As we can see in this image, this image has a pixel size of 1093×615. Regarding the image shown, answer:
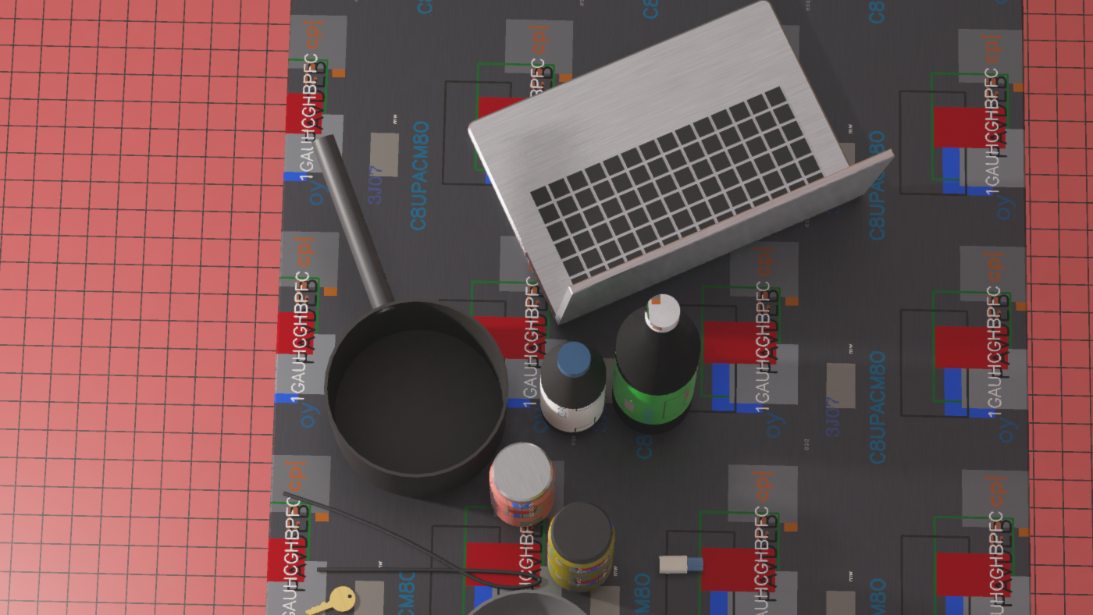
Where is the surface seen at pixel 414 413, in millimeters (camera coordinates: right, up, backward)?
(-124, -100, -3605)

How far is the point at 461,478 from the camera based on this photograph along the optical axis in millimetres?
3554

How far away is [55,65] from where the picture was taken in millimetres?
4625

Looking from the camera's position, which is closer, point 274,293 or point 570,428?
point 570,428

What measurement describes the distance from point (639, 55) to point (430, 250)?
0.279 metres

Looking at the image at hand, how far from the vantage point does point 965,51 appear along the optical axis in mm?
3708

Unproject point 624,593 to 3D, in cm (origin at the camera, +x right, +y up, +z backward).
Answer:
(7.2, -26.7, -356.4)

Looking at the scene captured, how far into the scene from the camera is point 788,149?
12.035ft

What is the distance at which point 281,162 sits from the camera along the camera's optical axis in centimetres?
459.3

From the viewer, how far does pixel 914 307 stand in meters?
3.639

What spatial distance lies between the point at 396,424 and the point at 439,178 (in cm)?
24.8

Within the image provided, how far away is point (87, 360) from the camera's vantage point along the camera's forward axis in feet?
14.852

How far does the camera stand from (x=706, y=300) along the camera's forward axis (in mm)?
3640

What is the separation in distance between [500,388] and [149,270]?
3.461 ft

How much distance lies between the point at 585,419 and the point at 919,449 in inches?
12.58

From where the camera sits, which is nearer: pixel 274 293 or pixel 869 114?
pixel 869 114

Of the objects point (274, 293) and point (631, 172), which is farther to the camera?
point (274, 293)

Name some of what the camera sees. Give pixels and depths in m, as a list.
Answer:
- laptop (666, 161): 3.665 m
